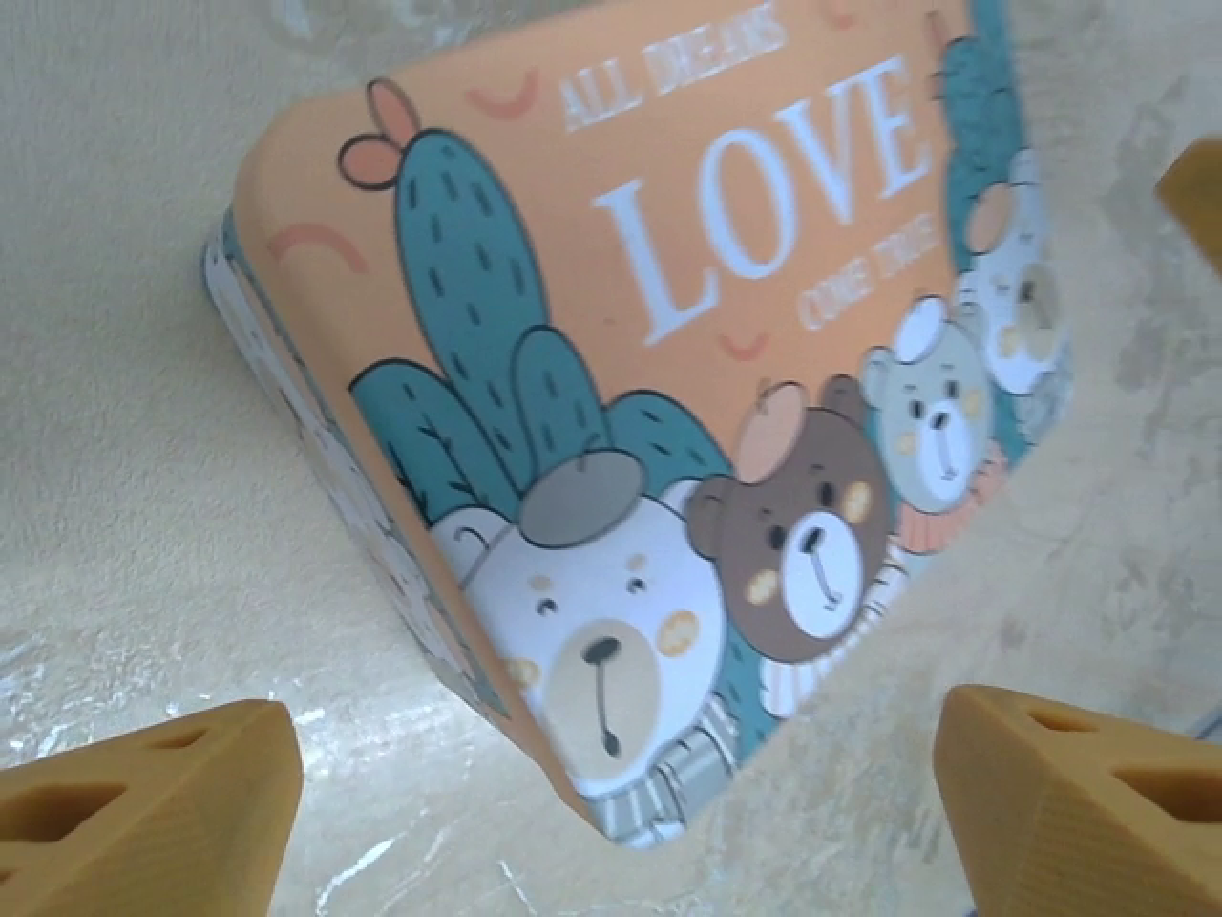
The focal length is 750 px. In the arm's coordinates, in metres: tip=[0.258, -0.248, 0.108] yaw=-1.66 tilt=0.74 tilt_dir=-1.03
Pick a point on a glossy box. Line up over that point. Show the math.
Glossy box: at (669, 383)
Where the gripper would land: (524, 681)
Gap right in the image ≈ 0.027 m
Gap up in the image ≈ 0.046 m
Image right, in the arm's axes = (cos(yaw), sin(yaw)) = (cos(-1.66), sin(-1.66)) = (-0.089, -0.996)
Image up, in the arm's axes = (-sin(yaw), cos(yaw)) = (0.996, -0.089)
Move = gap right × image right + gap up × image up = 0.027 × (-0.089, -0.996) + 0.046 × (0.996, -0.089) = (0.043, -0.031) m
Goal = tip + move = (0.258, -0.248) + (0.043, -0.031) = (0.301, -0.279) m
Distance to move = √(0.043² + (-0.031)²) = 0.053 m
Lined up before the move (within 0.02 m)? 0.053 ≥ 0.02, so no
